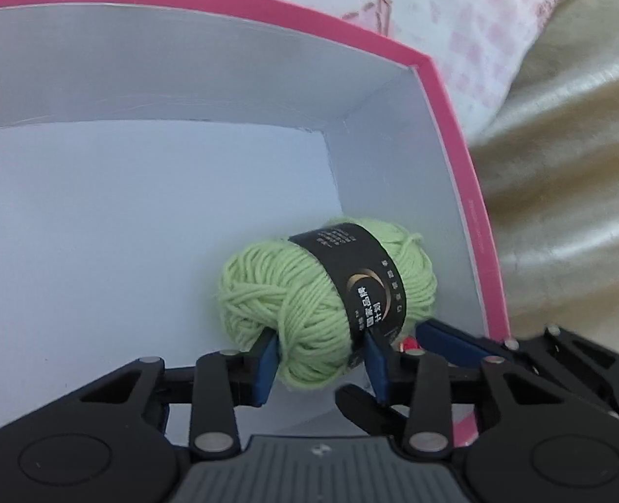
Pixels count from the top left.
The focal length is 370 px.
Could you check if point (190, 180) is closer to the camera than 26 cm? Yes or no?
yes

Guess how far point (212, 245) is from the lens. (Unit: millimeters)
208

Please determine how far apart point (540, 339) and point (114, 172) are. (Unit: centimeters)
24.1

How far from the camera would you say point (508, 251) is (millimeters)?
501

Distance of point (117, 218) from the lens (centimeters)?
17.9

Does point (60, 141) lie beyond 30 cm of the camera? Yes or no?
no

